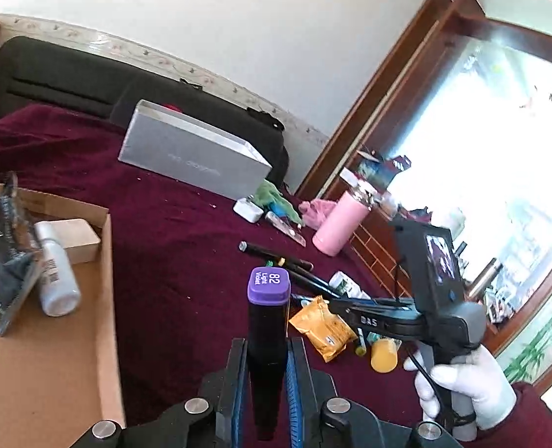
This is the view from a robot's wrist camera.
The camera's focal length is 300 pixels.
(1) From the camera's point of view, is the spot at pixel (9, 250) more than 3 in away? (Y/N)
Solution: Y
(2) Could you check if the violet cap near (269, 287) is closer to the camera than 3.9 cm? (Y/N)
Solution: N
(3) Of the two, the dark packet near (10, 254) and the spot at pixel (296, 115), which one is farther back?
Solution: The spot at pixel (296, 115)
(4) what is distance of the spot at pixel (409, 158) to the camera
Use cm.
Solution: 150.4 cm
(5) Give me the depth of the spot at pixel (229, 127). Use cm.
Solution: 157.7 cm
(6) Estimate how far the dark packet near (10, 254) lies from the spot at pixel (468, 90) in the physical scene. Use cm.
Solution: 193.3 cm
